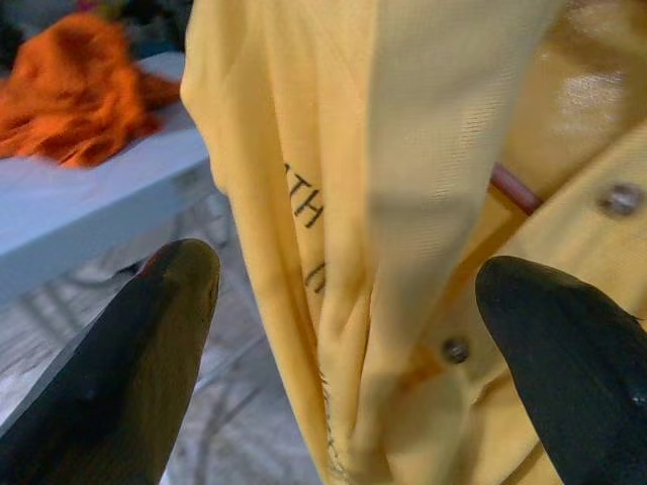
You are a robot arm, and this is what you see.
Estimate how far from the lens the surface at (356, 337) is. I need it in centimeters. Somewhere near 12.3cm.
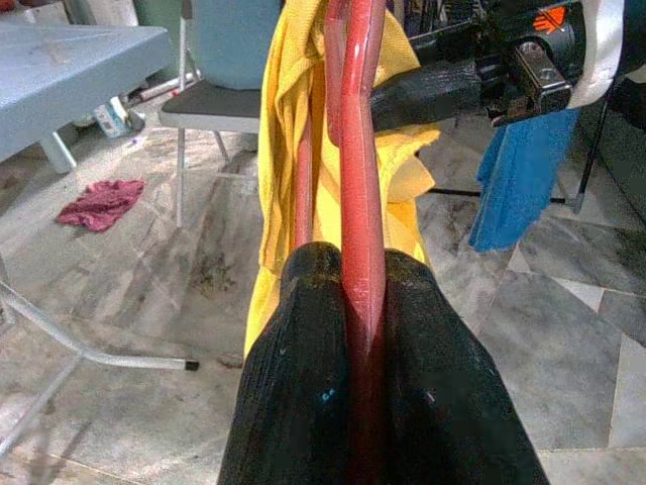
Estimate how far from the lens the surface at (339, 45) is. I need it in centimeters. Somewhere near 12.7cm.
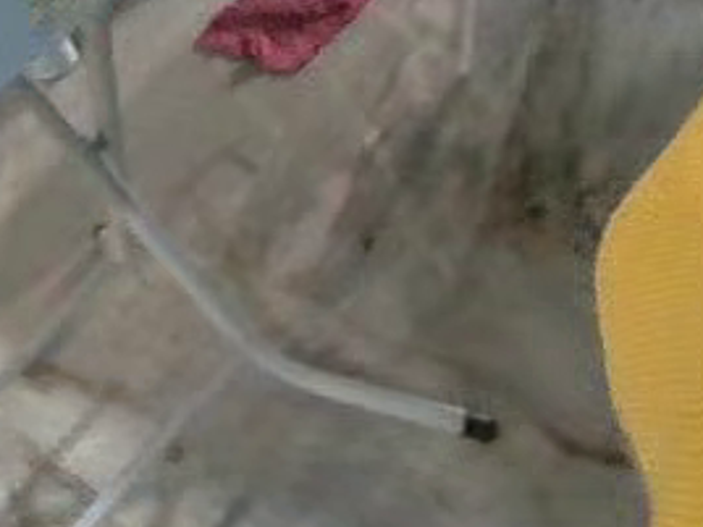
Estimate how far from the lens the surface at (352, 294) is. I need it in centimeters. Somewhere near 119.2cm.
